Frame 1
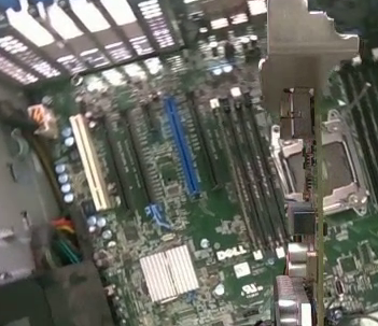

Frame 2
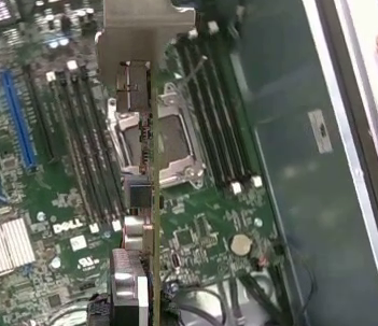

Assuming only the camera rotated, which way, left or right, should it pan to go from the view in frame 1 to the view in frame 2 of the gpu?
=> Right.
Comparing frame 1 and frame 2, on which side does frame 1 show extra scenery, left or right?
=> Left.
